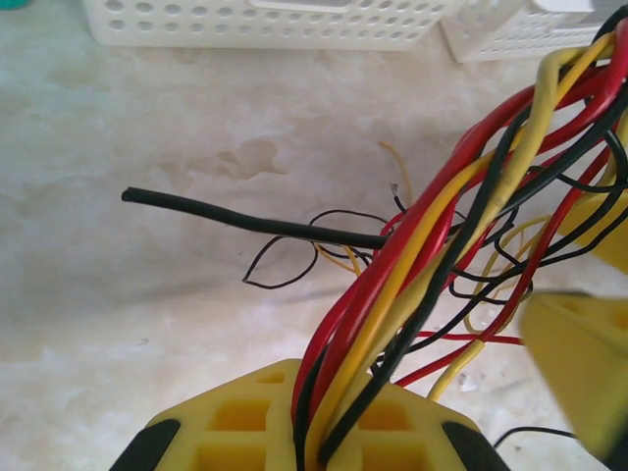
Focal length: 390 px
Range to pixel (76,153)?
Around 21.5 centimetres
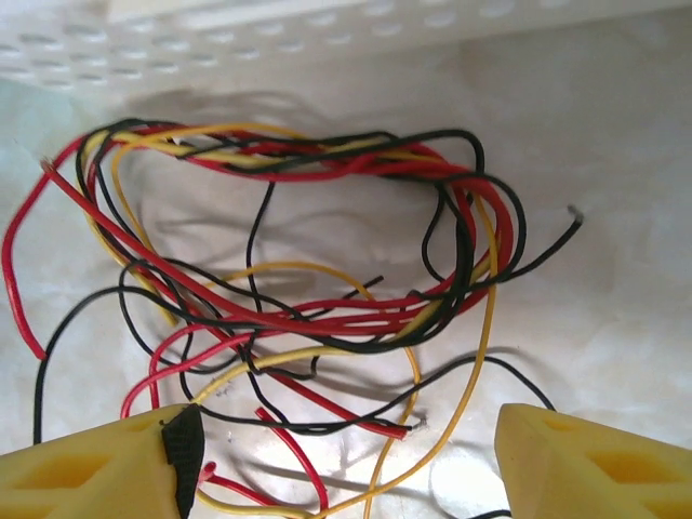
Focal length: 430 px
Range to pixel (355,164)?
Around 13.7 centimetres
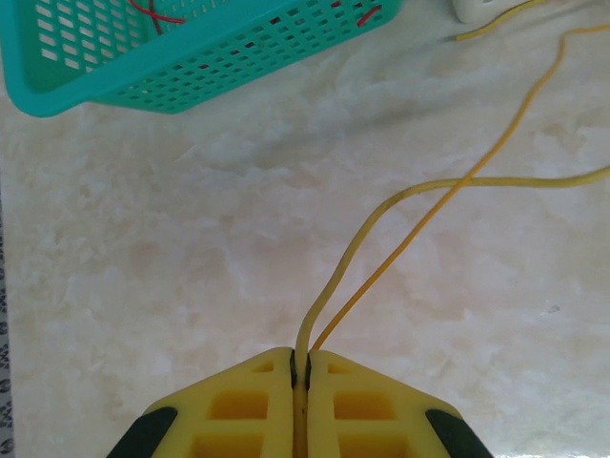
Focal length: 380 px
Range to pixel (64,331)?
Around 32.2 centimetres
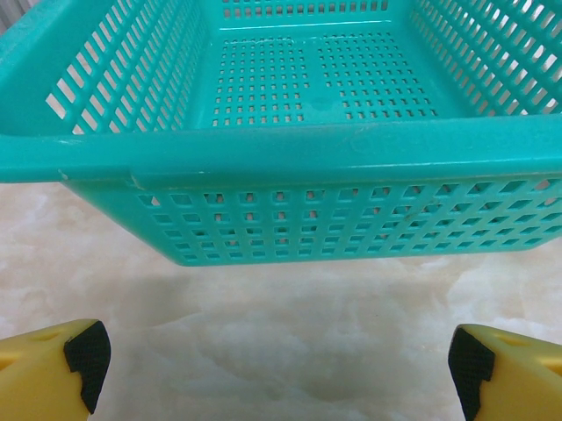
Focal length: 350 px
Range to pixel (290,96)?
Around 27.4 centimetres
